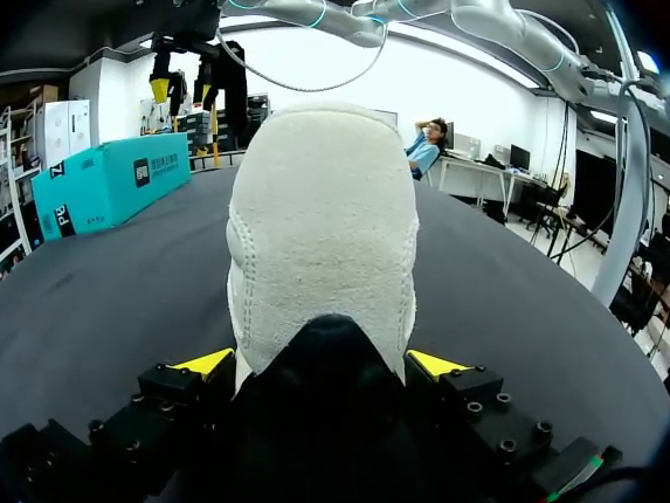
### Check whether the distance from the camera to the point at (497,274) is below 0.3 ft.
no

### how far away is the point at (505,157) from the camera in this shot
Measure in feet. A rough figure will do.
11 ft

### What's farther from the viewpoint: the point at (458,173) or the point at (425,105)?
the point at (458,173)

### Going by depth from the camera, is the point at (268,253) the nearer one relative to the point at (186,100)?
yes

